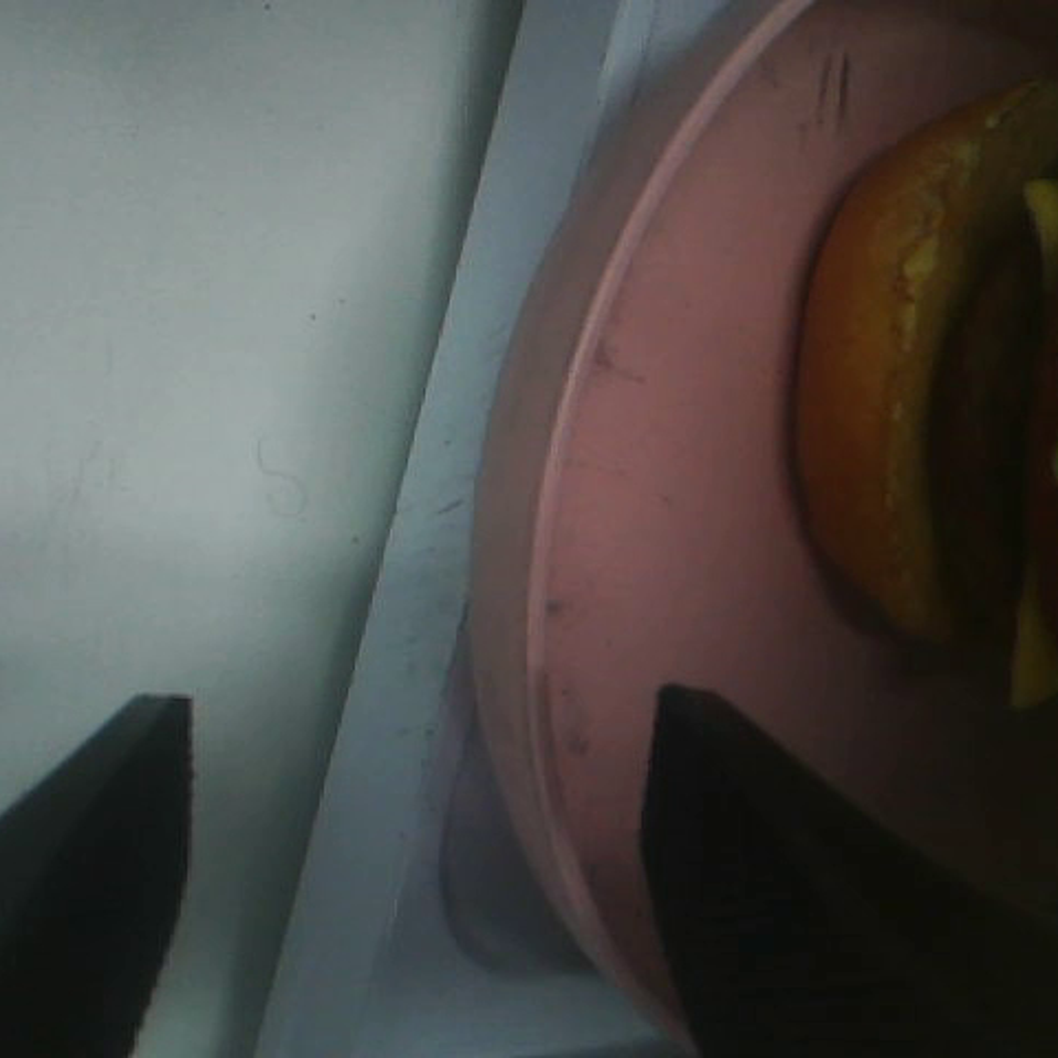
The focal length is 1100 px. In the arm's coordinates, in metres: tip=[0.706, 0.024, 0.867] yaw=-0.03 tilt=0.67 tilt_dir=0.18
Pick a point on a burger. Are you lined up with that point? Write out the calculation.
Burger: pixel (918, 422)
Spot straight below the gripper: (86, 570)
Offset right in the picture ≈ 0.126 m
Offset up in the picture ≈ 0.024 m
Picture right, in the arm's axes = (cos(yaw), sin(yaw)) = (cos(-0.03), sin(-0.03)) = (1.000, -0.030)
Picture up, in the arm's axes = (-sin(yaw), cos(yaw)) = (0.030, 1.000)
Move = offset right × picture right + offset up × picture up = 0.126 × (1.000, -0.030) + 0.024 × (0.030, 1.000) = (0.127, 0.020) m
New position = tip + move = (0.706, 0.024) + (0.127, 0.020) = (0.833, 0.044) m
Distance to move = √(0.127² + 0.020²) = 0.129 m
Lined up (within 0.02 m)? 0.129 ≥ 0.02, so no
